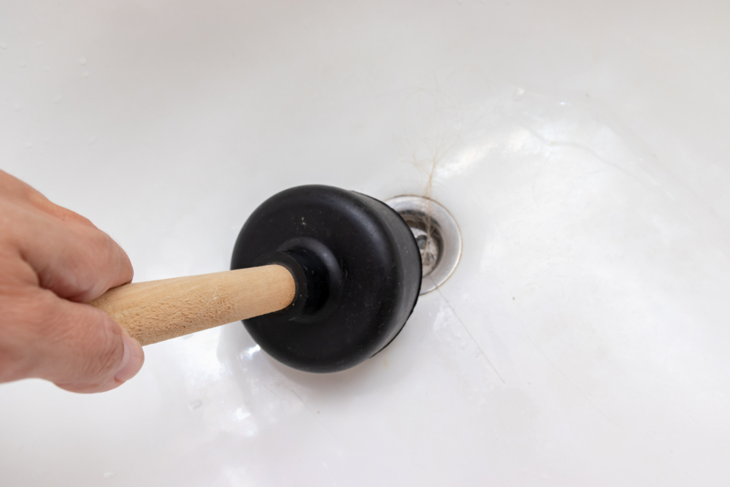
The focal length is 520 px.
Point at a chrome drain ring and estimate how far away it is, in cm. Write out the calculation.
Position in the image: (431, 237)
Opposite edges: (415, 196), (447, 279)
Size in the image = √((447 − 415)² + (279 − 196)²) = 89 px
Real size ≈ 6.7 cm
Distance = focal length × real size ÷ size in the image = 520 × 6.7 ÷ 89 = 39.1 cm
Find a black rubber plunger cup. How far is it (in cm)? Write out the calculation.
Position in the image: (331, 276)
Opposite edges: (311, 185), (352, 365)
Size in the image = √((352 − 311)² + (365 − 185)²) = 185 px
Real size ≈ 10.7 cm
Distance = focal length × real size ÷ size in the image = 520 × 10.7 ÷ 185 = 30.1 cm
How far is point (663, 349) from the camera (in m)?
0.323
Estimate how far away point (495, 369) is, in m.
0.346
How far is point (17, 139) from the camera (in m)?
0.318
